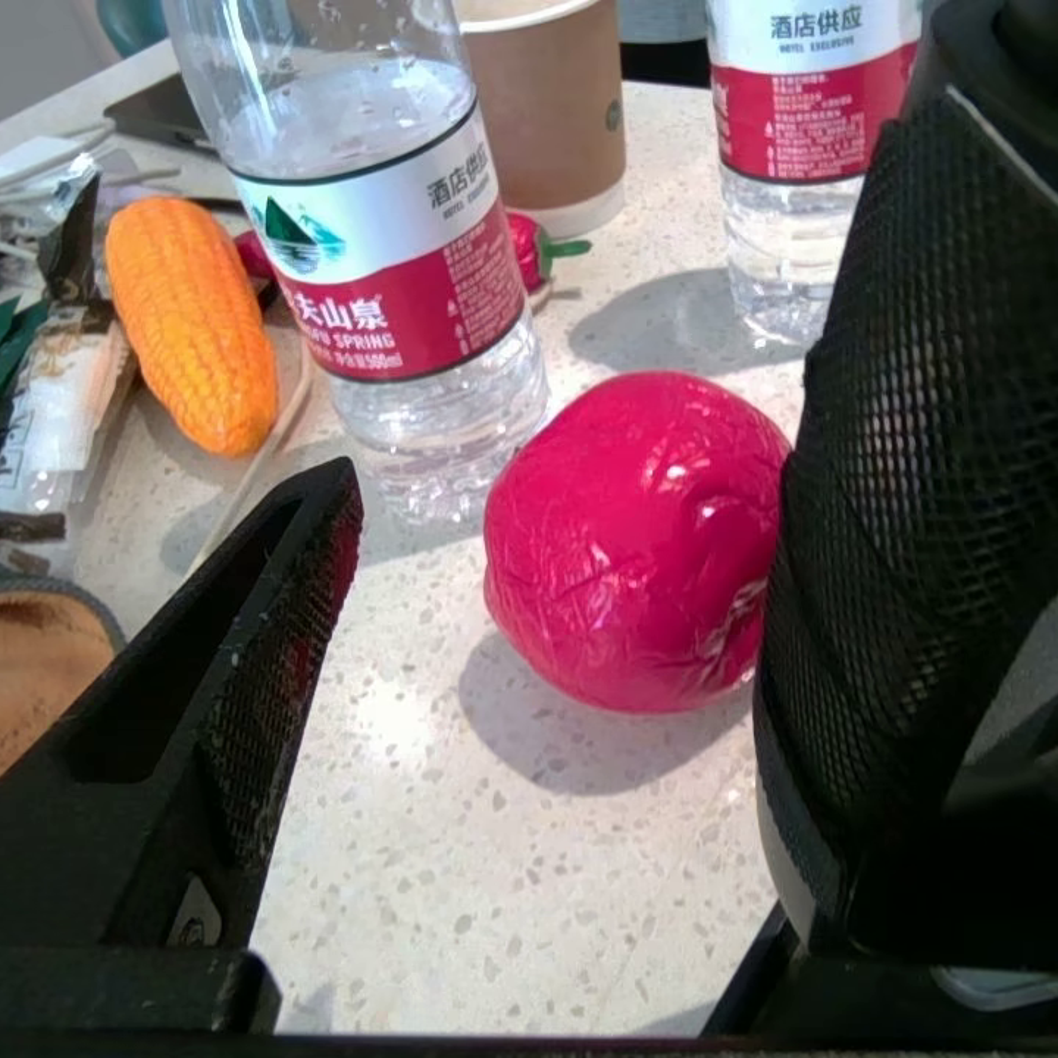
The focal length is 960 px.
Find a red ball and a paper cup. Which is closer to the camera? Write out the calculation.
Red ball: at (631, 512), depth ≈ 20.2 cm
Paper cup: at (540, 41), depth ≈ 35.0 cm
Comparison: 20.2 < 35.0
Closer: red ball
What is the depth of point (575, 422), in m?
0.215
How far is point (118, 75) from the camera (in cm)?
64.4
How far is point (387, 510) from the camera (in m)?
0.310
